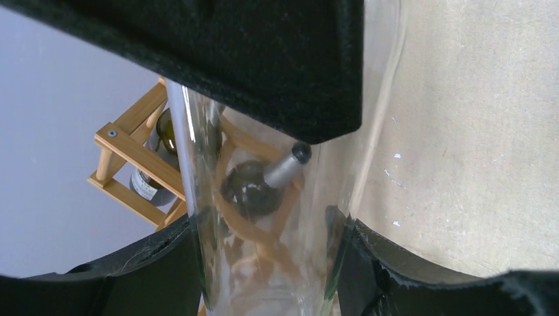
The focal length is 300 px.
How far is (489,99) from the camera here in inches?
9.20

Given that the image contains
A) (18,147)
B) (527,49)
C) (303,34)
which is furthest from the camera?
(18,147)

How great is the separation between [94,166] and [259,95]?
60.3 cm

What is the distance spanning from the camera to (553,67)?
20.2 cm

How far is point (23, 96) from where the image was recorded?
0.480 meters

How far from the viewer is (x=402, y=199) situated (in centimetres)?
29.9

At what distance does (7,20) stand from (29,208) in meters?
0.296

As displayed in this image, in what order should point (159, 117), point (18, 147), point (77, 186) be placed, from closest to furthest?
point (159, 117)
point (18, 147)
point (77, 186)

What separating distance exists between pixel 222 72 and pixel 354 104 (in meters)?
0.026

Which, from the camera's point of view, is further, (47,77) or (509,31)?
(47,77)

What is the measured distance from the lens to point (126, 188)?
395mm

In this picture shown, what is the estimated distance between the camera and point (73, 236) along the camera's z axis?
0.544 m

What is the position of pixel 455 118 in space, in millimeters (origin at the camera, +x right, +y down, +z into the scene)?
(155, -34, 255)

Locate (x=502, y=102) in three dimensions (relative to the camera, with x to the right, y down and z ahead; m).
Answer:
(0.176, -0.044, 0.227)

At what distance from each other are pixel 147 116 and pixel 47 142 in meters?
0.299

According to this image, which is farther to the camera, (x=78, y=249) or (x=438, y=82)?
(x=78, y=249)

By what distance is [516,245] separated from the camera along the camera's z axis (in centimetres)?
22.4

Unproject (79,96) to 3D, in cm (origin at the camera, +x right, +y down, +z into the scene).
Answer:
(-35.0, -10.7, 52.3)

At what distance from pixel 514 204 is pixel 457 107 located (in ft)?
0.295

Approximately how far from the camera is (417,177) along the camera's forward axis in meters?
0.285

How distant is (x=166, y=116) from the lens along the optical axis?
334 millimetres

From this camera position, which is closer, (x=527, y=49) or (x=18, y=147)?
(x=527, y=49)

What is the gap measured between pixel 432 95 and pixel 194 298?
26.0 centimetres
